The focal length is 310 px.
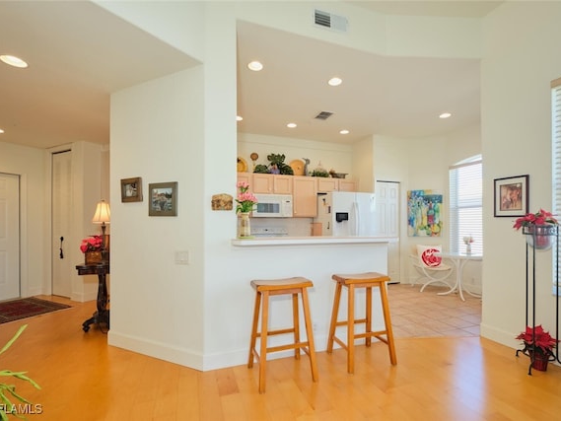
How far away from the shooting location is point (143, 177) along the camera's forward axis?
9.69ft

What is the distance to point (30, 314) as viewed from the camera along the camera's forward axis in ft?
13.8

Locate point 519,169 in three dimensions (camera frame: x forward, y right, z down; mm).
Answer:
(2821, 2254, -391)

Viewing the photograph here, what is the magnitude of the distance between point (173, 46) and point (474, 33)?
3056 millimetres

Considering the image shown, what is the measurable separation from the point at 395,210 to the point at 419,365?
384cm

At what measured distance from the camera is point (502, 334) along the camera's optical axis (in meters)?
2.95

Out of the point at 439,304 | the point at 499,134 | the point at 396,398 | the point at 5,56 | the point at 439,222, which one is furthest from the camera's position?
the point at 439,222

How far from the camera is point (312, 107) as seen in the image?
4.43 meters

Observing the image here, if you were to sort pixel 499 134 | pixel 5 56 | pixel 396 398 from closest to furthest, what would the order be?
1. pixel 396 398
2. pixel 5 56
3. pixel 499 134

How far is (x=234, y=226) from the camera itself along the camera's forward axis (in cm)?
267

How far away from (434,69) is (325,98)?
1.33m

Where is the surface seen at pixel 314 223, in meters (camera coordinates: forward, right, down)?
(5.88, 0.65, 0.25)

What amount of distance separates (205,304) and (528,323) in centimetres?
290

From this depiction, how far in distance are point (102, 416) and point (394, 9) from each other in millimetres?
4152

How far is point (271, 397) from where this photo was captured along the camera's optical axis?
6.96 ft

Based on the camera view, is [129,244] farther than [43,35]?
Yes

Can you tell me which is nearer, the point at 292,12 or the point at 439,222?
the point at 292,12

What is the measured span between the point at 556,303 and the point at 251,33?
3.44m

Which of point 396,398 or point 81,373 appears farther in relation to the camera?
point 81,373

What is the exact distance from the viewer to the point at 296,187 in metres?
5.57

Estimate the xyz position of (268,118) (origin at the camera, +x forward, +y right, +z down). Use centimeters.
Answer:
(493, -19, -147)

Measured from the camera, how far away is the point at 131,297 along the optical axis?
3.00m

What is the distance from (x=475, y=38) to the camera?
3.18 metres
